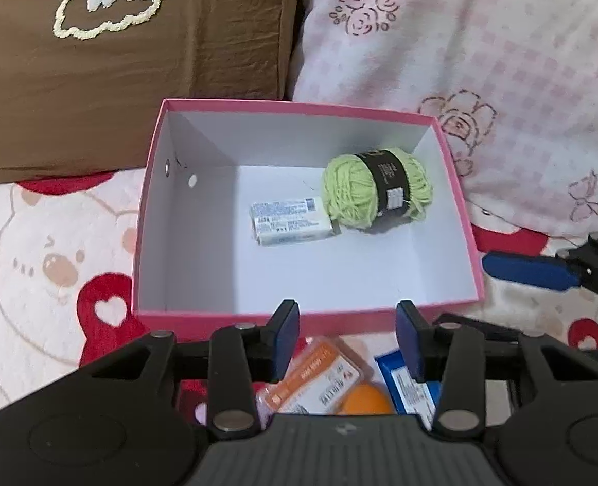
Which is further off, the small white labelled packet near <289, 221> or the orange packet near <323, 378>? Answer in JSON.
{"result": "small white labelled packet"}
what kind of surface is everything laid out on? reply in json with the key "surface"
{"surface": "patterned bedding or fabric"}
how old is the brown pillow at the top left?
i can't tell its age from the photo.
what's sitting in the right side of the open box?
a ball of green yarn
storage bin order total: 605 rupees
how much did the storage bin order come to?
605 rupees
